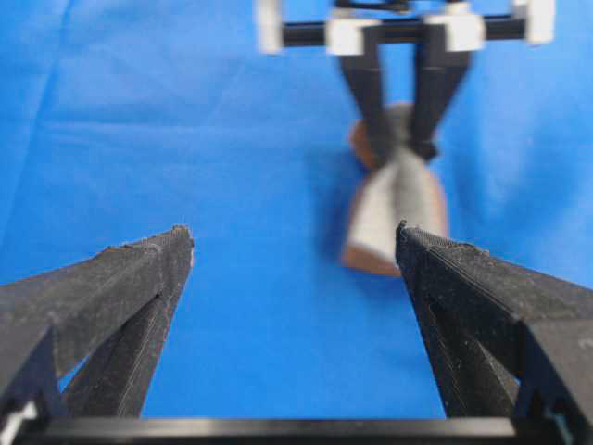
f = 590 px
Please compute the straight-line distance between the spot at x=564, y=147 and the spot at x=366, y=187.
[a] 15.0 centimeters
[b] 22.2 centimeters
[a] 15.0 centimeters
What is the Euclidean distance between the spot at x=204, y=142 and the spot at x=341, y=232?
[a] 5.8 centimeters
[b] 20.8 centimeters
[c] 11.0 centimeters
[c] 11.0 centimeters
distance from camera to the spot at x=79, y=380?
[a] 7.0 centimeters
[b] 43.2 centimeters
[c] 23.6 centimeters
[d] 12.9 centimeters
[d] 12.9 centimeters
How far does the camera sit from the spot at x=564, y=147?
[a] 22.4 centimeters
[b] 37.3 centimeters
[b] 37.3 centimeters
